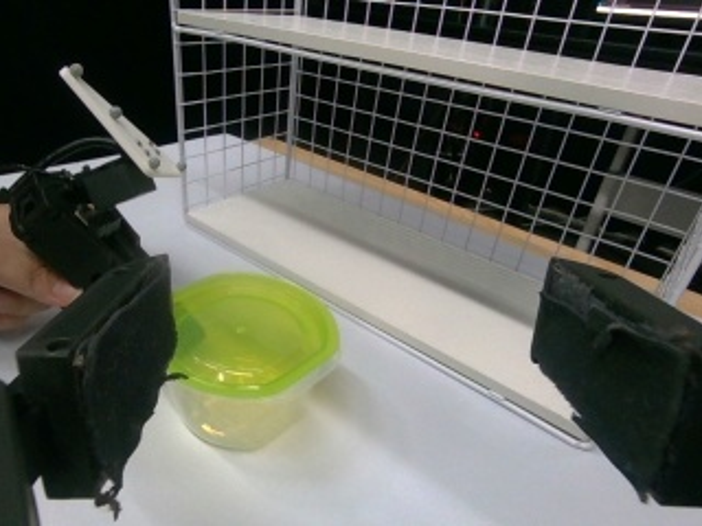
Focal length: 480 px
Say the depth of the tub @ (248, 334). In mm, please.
262
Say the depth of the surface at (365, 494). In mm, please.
253
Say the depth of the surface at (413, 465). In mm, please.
273
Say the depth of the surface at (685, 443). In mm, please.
68
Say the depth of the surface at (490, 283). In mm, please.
431
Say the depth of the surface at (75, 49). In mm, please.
650
